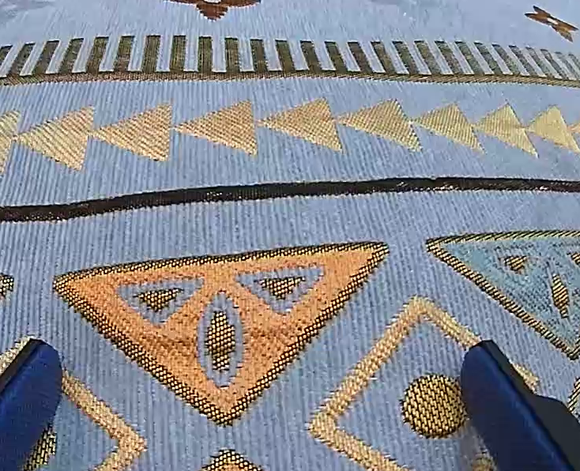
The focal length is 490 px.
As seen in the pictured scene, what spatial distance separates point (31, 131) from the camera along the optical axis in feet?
0.462

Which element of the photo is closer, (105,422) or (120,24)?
(105,422)

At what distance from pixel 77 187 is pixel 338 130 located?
8.5 cm

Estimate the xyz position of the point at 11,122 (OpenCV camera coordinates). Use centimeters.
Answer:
(-9.4, -3.8, 14.3)

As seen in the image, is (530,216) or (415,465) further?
(530,216)

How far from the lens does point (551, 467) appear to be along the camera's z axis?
0.067 meters

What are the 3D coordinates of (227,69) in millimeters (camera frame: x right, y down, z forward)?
(-22, -61, 171)

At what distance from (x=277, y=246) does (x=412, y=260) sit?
37 millimetres

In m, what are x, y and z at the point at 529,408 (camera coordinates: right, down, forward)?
(0.046, 0.033, 0.081)

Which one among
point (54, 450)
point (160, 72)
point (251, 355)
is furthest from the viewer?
point (160, 72)

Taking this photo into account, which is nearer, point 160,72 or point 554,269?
point 554,269

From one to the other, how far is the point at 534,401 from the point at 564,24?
0.256m

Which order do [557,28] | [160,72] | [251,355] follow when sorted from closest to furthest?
1. [251,355]
2. [160,72]
3. [557,28]

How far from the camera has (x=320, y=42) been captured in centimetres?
19.0

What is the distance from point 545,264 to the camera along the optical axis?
13.8 centimetres

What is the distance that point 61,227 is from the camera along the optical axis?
0.122 metres

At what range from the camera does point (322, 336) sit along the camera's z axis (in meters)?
0.116

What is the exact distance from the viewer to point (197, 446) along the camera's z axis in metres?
0.097

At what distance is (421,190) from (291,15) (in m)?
0.107

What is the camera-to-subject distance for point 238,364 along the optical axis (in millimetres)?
109

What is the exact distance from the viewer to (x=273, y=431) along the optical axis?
101 millimetres

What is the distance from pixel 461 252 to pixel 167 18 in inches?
5.98
